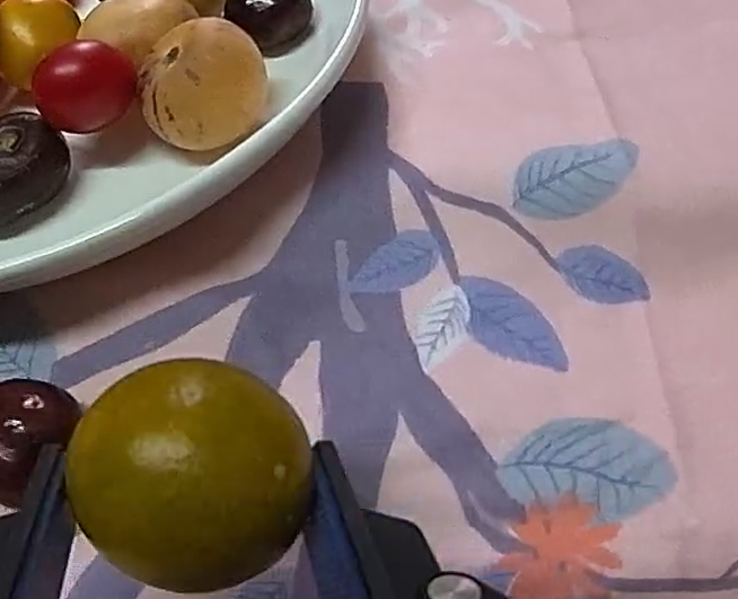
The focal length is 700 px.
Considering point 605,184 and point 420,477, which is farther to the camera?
point 605,184

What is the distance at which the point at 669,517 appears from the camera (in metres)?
0.15

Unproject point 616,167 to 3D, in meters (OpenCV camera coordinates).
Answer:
(0.076, -0.038, 0.198)

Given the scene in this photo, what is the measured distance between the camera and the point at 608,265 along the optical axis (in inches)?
7.52

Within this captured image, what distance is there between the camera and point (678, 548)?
143 mm

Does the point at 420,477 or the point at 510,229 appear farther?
the point at 510,229

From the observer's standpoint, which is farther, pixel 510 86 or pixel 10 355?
pixel 510 86

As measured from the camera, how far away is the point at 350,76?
241mm

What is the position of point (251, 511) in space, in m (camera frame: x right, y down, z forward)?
(-0.016, 0.031, 0.096)

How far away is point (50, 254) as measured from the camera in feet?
0.52

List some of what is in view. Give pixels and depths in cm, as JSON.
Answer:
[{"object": "round yellow-green fruit", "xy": [189, 472], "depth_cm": 9.4}, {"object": "worktop", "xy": [711, 184], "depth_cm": 19.6}]

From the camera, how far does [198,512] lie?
93 millimetres

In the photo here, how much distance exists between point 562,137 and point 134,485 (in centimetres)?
17.1

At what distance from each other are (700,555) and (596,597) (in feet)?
0.09

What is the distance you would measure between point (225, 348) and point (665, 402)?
11.7cm

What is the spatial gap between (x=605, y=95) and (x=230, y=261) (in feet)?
0.46

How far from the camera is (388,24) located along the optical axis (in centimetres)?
25.7

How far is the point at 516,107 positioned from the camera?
8.77 inches
